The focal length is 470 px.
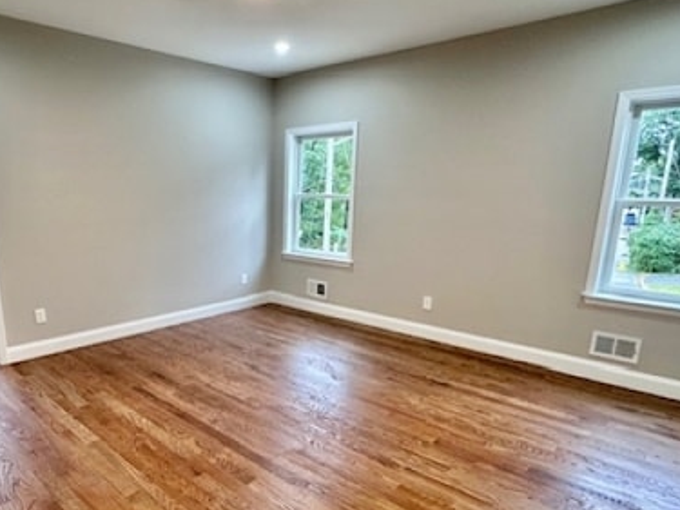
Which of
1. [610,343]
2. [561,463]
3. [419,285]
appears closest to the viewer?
[561,463]

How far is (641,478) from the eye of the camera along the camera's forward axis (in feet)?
8.54

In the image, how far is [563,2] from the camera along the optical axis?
366cm

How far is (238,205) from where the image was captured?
532cm

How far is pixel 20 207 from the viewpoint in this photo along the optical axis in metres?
3.40

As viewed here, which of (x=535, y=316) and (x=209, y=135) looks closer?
(x=535, y=316)

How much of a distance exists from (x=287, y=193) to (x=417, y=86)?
182 centimetres

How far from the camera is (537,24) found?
4.03 meters

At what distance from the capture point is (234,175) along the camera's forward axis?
17.2ft

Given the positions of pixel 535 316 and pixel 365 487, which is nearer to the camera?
pixel 365 487

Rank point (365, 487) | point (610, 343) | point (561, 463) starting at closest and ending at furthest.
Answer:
point (365, 487), point (561, 463), point (610, 343)

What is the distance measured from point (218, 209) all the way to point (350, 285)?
1662mm

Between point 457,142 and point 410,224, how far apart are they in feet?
2.65

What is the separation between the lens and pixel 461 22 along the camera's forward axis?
3.96 meters

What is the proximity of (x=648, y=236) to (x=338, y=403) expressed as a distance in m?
2.48

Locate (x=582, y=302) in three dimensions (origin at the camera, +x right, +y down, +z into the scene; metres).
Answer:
(1.76, 0.38, 3.95)

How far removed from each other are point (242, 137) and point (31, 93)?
224cm

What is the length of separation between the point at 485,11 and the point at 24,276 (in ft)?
13.2

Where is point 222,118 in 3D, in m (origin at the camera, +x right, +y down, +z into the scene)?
(-1.29, -1.43, 5.00)

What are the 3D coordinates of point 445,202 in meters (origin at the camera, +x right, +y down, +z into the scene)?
(0.88, -0.45, 4.53)

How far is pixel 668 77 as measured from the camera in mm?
3600

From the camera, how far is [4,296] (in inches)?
132

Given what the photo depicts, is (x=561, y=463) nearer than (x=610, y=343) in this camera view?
Yes
